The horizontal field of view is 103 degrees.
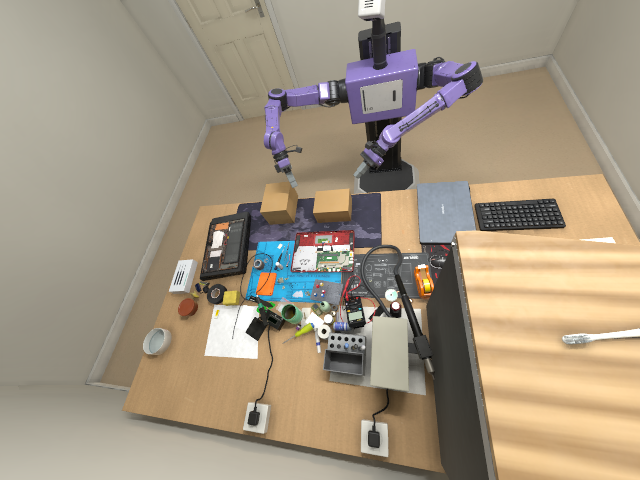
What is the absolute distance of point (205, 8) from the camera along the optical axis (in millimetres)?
2274

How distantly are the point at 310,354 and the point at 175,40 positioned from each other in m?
3.197

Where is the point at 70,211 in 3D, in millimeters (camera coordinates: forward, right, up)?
(1874, -1844, 211)

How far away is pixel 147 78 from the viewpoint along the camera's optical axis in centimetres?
251.8

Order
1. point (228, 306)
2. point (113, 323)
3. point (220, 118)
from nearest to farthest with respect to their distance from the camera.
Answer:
point (228, 306), point (113, 323), point (220, 118)

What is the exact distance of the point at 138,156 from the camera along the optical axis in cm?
240.0

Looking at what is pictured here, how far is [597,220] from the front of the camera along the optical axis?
0.966m

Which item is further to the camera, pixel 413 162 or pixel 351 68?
pixel 413 162

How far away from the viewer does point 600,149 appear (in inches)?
71.27

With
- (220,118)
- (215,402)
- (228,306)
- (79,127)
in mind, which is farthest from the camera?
(220,118)

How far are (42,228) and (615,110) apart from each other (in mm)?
3940

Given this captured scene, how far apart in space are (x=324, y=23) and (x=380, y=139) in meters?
1.945

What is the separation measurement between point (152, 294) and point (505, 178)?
3123mm

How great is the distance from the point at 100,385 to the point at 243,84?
10.162 feet

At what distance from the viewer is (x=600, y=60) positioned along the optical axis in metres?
1.802

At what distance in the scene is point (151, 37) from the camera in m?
2.521

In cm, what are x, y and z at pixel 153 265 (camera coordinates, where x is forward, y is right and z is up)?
(246.1, -161.6, -24.7)

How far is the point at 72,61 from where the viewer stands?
1917mm

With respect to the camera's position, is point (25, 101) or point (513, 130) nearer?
point (25, 101)

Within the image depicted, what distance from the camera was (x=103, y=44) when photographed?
83.96 inches

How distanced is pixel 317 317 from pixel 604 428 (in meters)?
0.829

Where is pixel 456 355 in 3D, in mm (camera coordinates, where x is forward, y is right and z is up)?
(528, 284, -240)

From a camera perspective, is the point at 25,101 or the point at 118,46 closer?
the point at 25,101
